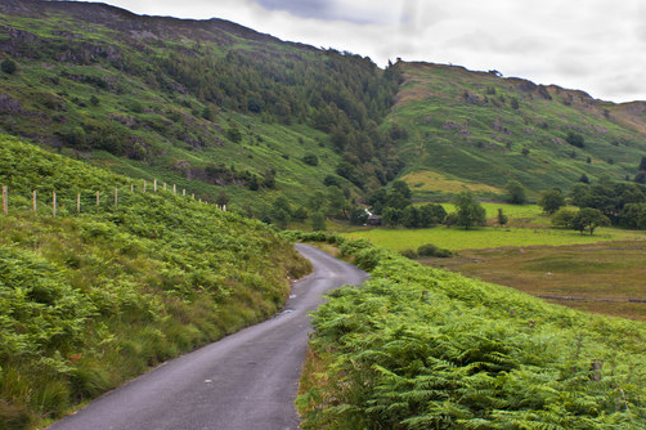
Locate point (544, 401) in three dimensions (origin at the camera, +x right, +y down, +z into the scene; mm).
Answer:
(2734, 2287, 5476)

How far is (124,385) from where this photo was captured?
432 inches

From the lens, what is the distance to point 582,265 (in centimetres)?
6895

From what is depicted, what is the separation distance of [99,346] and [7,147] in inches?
924

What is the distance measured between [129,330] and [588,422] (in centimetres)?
1166

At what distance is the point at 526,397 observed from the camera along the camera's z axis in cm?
553

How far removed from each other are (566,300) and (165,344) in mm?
43358

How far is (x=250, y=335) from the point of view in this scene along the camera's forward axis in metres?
17.4

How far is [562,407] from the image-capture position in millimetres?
5104

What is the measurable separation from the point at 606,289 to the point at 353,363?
55.2 m

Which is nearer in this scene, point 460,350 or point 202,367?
point 460,350

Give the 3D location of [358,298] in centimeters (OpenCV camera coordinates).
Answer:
(113, 260, 1419)

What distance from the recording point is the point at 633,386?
5715mm

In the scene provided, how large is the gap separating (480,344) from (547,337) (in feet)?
4.56

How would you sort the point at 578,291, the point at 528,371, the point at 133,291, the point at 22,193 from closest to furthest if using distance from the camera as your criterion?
the point at 528,371
the point at 133,291
the point at 22,193
the point at 578,291

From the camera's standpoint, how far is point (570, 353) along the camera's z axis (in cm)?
754

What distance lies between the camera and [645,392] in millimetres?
5735

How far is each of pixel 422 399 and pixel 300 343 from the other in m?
9.71

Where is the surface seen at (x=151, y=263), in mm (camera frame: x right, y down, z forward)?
(-6960, 1961, 18893)

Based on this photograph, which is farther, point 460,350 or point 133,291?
point 133,291

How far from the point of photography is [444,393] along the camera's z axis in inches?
239

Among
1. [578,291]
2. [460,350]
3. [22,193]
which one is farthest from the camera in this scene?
[578,291]
